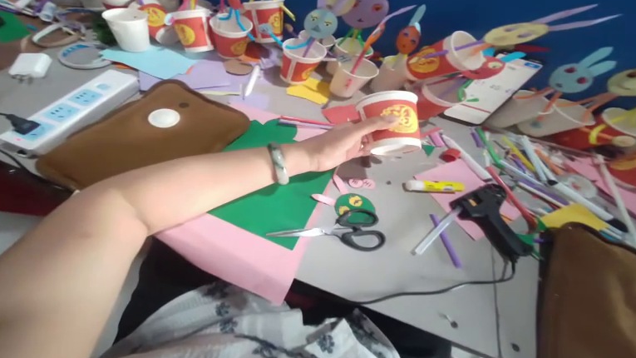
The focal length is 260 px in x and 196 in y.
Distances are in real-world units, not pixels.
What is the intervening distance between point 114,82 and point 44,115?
0.353 feet

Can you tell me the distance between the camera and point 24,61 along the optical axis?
0.29 metres

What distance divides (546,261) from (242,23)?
624 mm

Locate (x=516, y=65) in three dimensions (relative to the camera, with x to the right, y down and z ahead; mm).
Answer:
(312, -240, 440)

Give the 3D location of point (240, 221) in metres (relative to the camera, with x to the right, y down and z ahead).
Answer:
(-0.095, 0.067, 0.330)

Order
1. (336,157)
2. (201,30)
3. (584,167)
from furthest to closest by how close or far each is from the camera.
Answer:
(584,167), (201,30), (336,157)

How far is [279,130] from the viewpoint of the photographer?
398mm

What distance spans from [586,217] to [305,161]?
0.42 m

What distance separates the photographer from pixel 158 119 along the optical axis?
0.977 ft

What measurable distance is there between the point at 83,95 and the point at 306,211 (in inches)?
14.84

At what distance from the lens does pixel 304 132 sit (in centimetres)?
41.0

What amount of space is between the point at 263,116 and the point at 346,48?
9.01 inches

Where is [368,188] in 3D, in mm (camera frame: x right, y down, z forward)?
(68, 14, 404)

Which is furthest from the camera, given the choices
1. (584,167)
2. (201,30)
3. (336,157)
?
(584,167)

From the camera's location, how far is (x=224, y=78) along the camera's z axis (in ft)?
1.35

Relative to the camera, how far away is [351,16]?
1.218 feet

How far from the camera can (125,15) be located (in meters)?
0.32

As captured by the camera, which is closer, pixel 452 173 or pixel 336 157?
pixel 336 157

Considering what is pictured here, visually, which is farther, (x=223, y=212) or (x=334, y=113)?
(x=334, y=113)

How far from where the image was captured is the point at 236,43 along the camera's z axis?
0.40 meters

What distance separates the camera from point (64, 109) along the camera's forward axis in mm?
284

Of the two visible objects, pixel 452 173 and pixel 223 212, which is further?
pixel 452 173

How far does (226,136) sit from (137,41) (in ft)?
0.95
